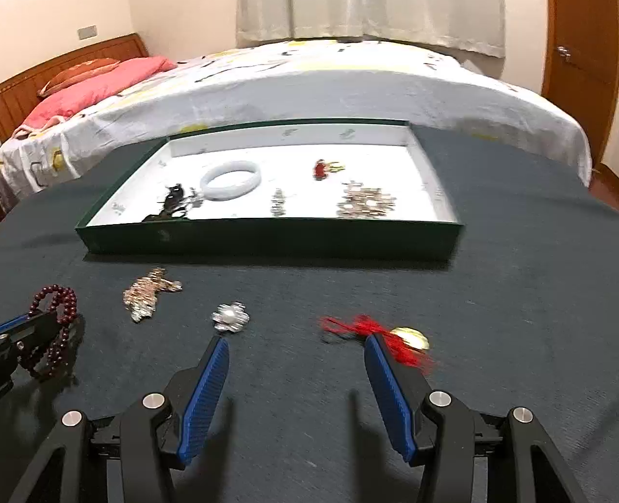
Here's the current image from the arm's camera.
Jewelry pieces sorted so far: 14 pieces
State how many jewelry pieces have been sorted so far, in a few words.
14 pieces
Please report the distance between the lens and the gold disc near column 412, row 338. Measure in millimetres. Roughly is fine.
151 mm
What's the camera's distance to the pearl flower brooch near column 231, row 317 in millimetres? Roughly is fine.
172 mm
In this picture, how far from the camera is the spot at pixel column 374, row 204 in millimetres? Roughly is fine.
241 mm
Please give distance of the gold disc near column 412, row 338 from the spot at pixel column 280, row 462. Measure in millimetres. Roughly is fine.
95 mm
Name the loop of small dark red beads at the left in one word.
Bracelet
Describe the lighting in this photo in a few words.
Fairly bright indoor lighting
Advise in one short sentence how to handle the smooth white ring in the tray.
Grip it gently by its rim so it doesn't crack or get scratched.
